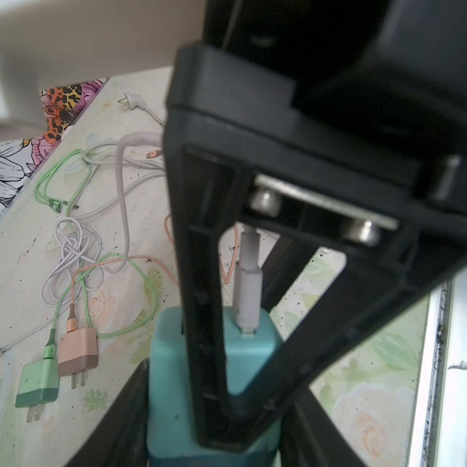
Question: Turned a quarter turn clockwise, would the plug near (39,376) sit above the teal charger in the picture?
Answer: yes

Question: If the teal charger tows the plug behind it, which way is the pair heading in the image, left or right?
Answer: right

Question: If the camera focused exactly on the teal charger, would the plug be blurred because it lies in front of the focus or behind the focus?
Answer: behind the focus

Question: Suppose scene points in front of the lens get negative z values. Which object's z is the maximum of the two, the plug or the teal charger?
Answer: the teal charger

